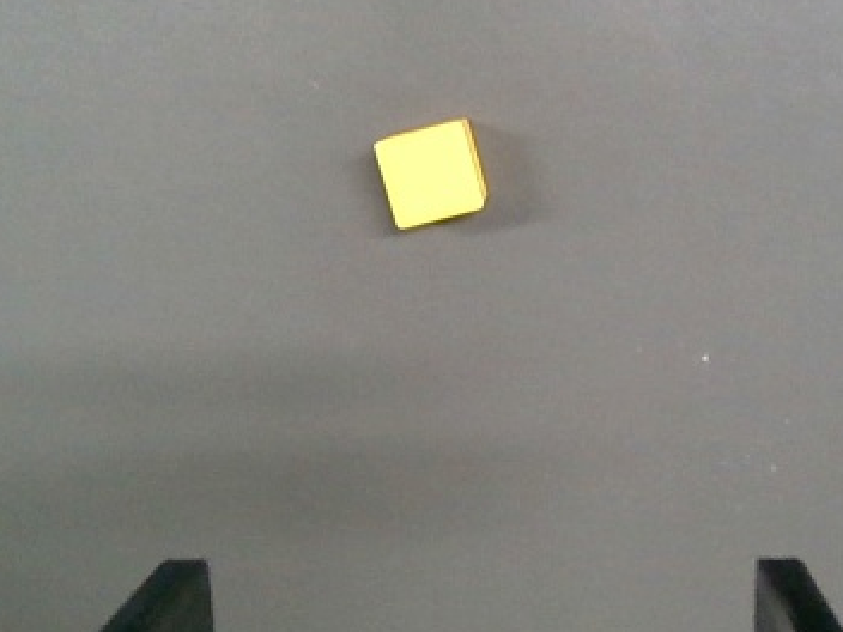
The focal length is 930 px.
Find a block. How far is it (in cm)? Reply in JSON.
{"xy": [432, 178], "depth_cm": 51.1}
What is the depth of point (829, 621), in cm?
12.8
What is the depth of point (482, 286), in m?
0.573
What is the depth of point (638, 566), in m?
0.607
